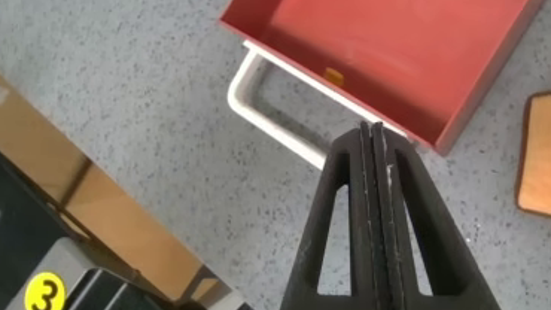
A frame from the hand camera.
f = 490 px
Question: Please estimate how far the surface at [320, 154] lies from the surface at [29, 87].
Answer: approx. 35.1 centimeters

Question: Please estimate how far the surface at [26, 209] lies from the surface at [63, 35].
Answer: approx. 19.1 centimeters

Question: Please estimate how far the surface at [316, 146] lies from the surface at [151, 295].
Answer: approx. 24.9 centimeters

Question: Check: the surface at [63, 35] nearer than 100 centimeters to camera? True or false?
Answer: true

Question: Depth-wise, how much farther is the surface at [26, 209] than the surface at [450, 58]?
Answer: approx. 19.3 centimeters

Question: When you look at this photo, can you tell me which of the two, the surface at [29, 87] or the surface at [316, 146], is positioned farther away from the camera that took it?
Answer: the surface at [29, 87]

